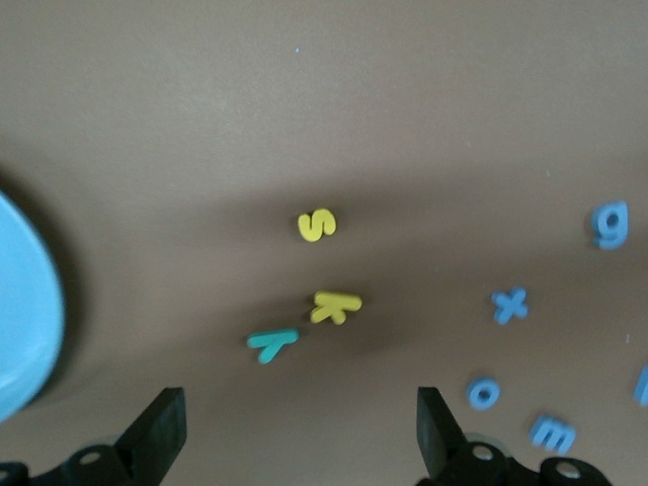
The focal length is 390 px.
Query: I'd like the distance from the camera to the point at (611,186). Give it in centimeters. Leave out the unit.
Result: 28.9
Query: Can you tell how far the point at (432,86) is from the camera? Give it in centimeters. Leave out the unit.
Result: 26.0
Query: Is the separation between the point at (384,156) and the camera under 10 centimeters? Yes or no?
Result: No
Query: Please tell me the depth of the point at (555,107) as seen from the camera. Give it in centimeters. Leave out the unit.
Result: 27.2
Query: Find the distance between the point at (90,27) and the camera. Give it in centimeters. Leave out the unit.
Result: 23.1
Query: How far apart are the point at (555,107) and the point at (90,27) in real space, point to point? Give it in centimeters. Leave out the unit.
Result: 30.4
